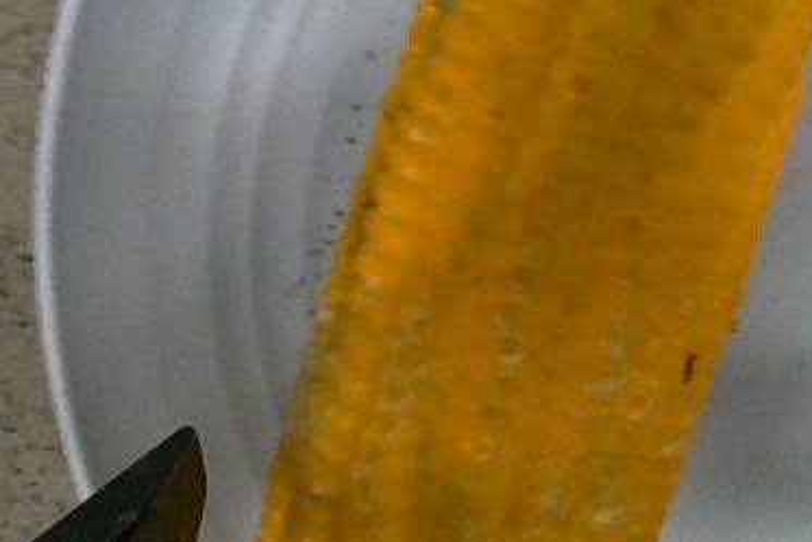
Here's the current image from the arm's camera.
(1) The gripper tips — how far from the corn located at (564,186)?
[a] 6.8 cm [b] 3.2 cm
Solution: [b]
